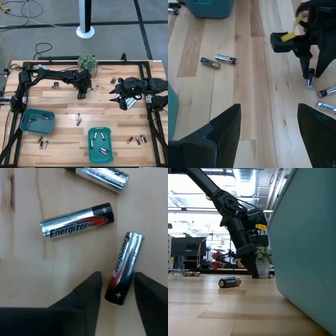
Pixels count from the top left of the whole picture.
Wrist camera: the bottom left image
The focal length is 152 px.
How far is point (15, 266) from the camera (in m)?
0.10
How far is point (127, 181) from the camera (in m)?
0.11
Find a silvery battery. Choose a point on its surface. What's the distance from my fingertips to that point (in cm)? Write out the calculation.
Where the fingertips would meet: at (119, 280), depth ≈ 11.0 cm
Silvery battery: at (124, 263), depth ≈ 9.7 cm
Forward = object depth − fingertip depth = 9.7 − 11.0 = -1.3 cm
Right of the fingertips ≈ 0.2 cm
Down from the fingertips ≈ -1.3 cm
Distance = √(forward² + right² + down²) = √((-1.3)² + 0.2² + (-1.3)²) = 1.8 cm
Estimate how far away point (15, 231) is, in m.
0.11
